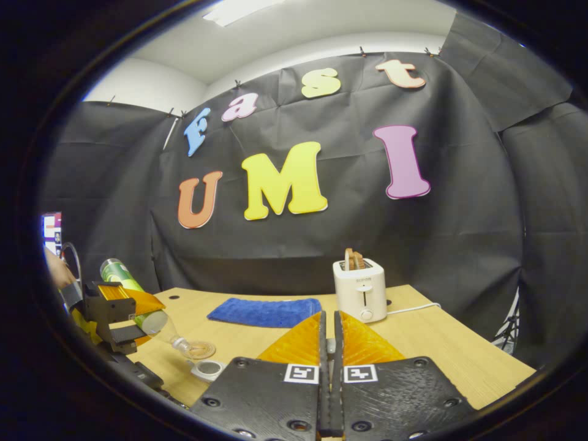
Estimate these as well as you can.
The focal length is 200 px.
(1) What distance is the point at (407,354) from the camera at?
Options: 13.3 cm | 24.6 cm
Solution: 24.6 cm
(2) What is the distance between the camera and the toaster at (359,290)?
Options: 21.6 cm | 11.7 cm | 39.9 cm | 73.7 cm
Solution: 39.9 cm
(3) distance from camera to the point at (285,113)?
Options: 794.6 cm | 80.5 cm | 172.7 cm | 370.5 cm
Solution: 80.5 cm
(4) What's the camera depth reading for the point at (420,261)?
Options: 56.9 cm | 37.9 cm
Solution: 56.9 cm
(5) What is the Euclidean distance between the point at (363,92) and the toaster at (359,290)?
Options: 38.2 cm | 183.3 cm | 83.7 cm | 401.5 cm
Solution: 83.7 cm
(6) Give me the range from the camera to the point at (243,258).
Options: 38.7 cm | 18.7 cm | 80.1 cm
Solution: 80.1 cm
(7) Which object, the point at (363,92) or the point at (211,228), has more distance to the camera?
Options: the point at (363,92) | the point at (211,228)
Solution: the point at (211,228)
